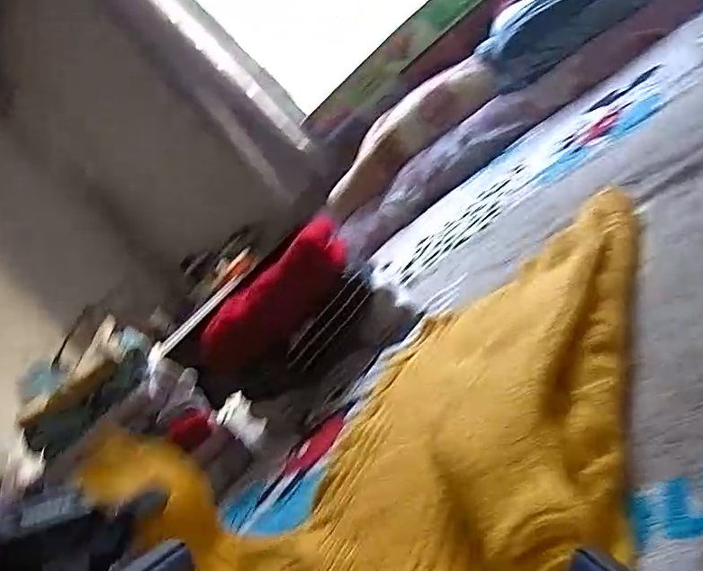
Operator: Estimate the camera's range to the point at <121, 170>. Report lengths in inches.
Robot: Approximately 96.5 inches.
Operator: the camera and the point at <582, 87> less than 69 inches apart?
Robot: yep
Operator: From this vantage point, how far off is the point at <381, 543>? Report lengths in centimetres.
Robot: It's about 28.8 centimetres away.
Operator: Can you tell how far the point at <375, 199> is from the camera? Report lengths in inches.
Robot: I'd estimate 65.7 inches.
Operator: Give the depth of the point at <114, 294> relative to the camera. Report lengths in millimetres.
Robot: 2442 millimetres or so.
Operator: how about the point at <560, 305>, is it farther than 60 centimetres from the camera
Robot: nope
